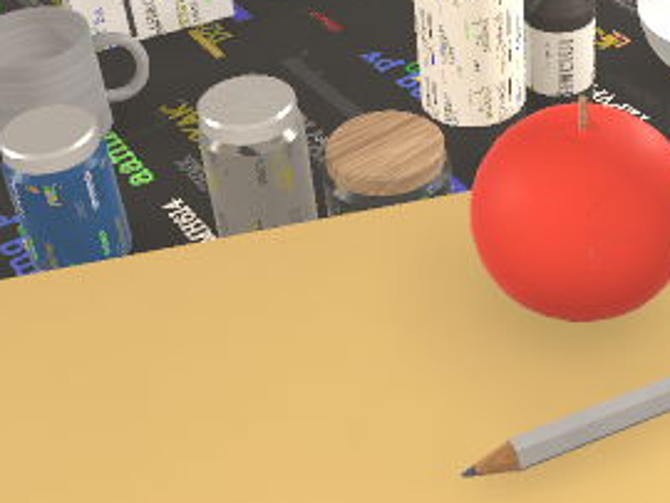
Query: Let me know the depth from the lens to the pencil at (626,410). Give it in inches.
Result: 13.2
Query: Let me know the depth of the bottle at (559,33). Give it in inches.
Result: 36.1
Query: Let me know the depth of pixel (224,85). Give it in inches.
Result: 32.1
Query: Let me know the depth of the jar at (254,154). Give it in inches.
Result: 31.0
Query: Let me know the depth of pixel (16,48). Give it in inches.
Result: 39.6
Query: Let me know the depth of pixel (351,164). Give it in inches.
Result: 29.7
